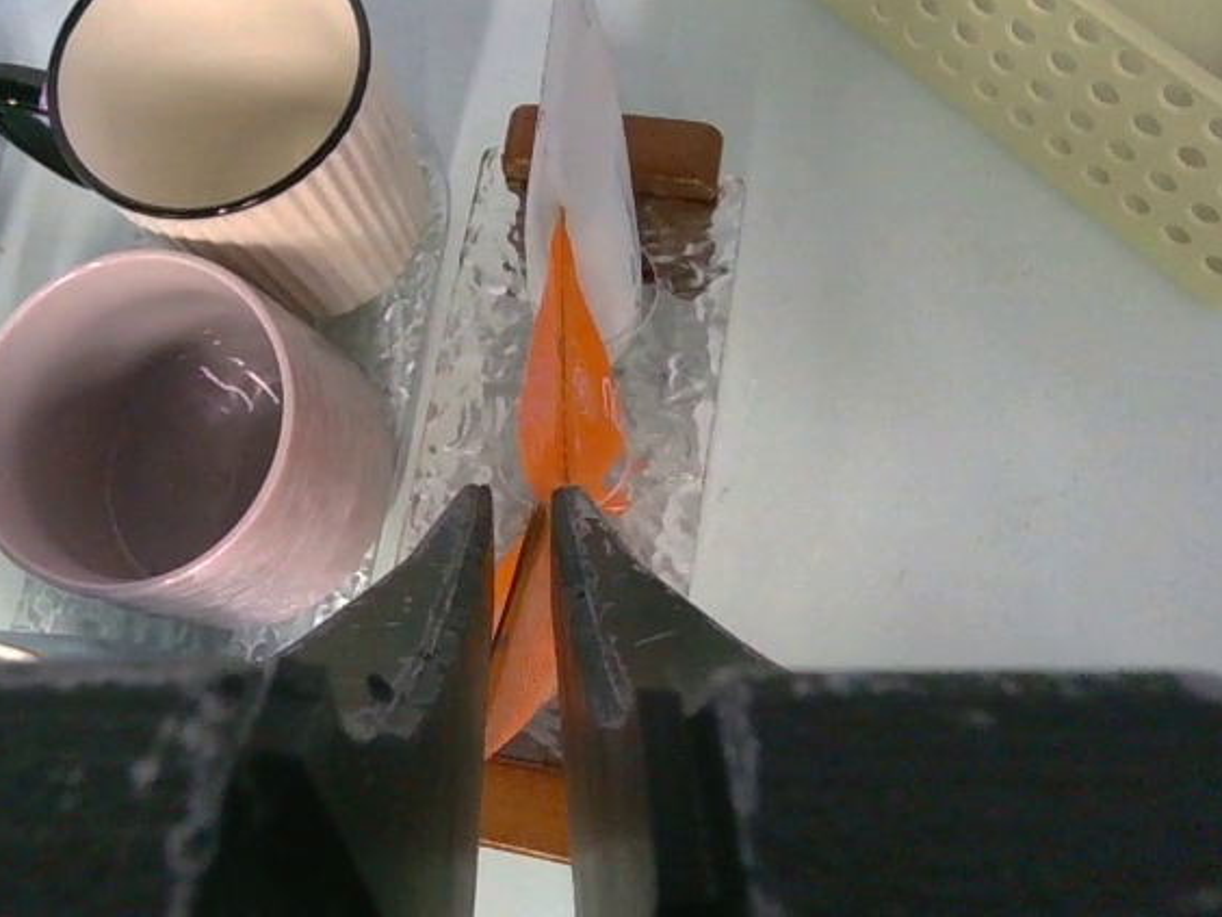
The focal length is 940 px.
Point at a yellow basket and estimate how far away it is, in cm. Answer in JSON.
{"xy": [1125, 50], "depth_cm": 24.7}
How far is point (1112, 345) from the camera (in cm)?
29.8
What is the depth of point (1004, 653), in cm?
27.9
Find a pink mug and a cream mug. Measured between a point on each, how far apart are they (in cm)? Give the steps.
Pink mug: pixel (167, 428), depth ~ 30.3 cm
Cream mug: pixel (213, 105), depth ~ 28.8 cm
Gap in the image plane ~ 10.2 cm
Depth gap = 30.3 - 28.8 = 1.5 cm
Distance = sqrt(gap in the image plane**2 + depth gap**2) = sqrt(10.2**2 + 1.5**2) = 10.3 cm
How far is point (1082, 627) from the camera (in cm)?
27.9
